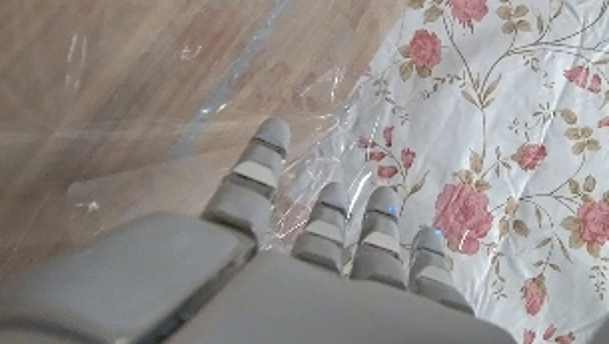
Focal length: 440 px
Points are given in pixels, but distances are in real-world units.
Could you work out the distance between the spot at column 436, row 33 and the spot at column 522, row 107? Say it as you would aloud.
six inches

Which of these is closer to the viewer: the spot at column 454, row 25 or the spot at column 8, row 19?
the spot at column 8, row 19

So is the spot at column 518, row 287 further from the camera than 15 inches, would you say? Write 1 for yes and 0 for no.
1

Camera distance of the spot at column 436, row 33? Say it as you would aloud.
twenty-three inches

How far into the scene is the spot at column 522, row 107, counting from the camera? Say it as you would aloud.
twenty-two inches

